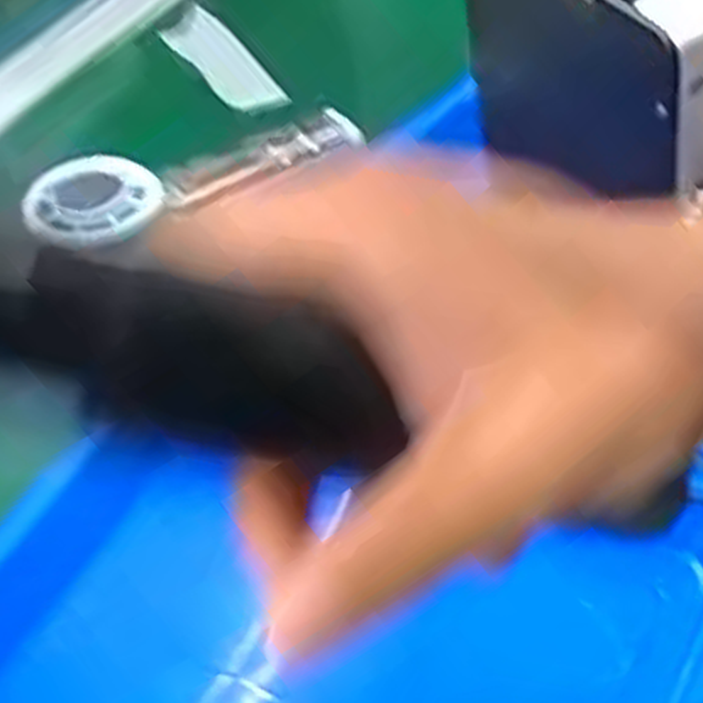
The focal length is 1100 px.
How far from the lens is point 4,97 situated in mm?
680

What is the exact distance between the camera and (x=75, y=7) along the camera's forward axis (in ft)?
2.301

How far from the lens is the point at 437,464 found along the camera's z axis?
199 mm

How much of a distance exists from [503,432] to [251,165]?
33.5 cm

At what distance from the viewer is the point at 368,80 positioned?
94.7 cm

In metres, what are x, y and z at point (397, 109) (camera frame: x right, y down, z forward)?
(0.043, -0.204, 0.984)

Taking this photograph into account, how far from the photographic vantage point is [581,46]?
1.514 feet

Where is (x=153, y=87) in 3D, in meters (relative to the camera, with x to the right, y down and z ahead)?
(-0.123, -0.166, 0.760)

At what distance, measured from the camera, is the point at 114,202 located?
478mm

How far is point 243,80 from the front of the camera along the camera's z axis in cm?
78.2

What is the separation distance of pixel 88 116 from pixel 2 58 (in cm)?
6.4

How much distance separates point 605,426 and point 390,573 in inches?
1.90

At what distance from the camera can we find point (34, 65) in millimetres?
691

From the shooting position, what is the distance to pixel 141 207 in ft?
1.581

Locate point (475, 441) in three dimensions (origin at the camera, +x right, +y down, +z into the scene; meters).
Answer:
(0.022, 0.016, 0.197)
